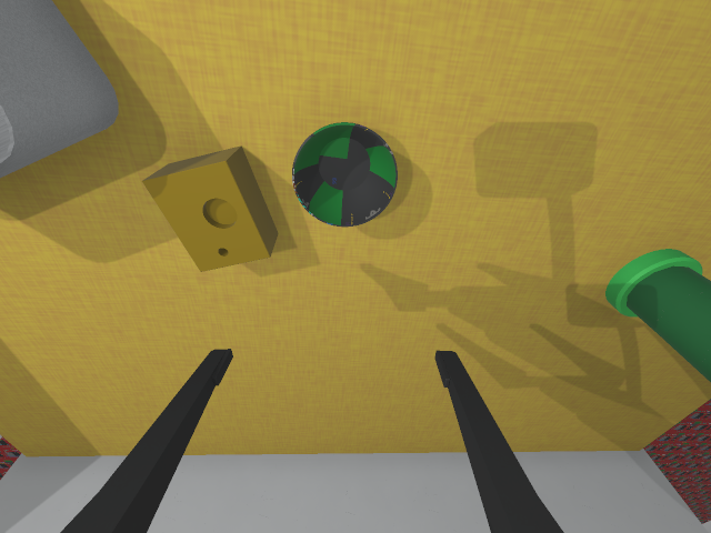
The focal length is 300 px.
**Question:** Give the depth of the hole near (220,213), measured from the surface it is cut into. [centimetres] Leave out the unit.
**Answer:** 0.7

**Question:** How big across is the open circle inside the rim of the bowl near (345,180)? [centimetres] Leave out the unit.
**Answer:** 7.8

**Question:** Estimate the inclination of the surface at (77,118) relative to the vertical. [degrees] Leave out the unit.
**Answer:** 0

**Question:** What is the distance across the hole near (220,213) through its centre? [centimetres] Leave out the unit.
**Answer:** 2.6

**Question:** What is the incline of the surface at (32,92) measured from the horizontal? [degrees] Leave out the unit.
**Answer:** 90

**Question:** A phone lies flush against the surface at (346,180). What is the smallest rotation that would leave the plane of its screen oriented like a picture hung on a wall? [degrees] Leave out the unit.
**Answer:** 90

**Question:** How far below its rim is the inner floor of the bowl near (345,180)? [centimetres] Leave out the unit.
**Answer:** 3.7

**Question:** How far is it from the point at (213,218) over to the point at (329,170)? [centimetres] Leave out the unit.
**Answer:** 10.5

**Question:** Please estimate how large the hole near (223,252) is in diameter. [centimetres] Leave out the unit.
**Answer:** 0.9

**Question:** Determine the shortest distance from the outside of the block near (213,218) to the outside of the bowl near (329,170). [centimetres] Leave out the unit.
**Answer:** 4.0

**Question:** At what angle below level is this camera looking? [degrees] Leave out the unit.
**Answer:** 55

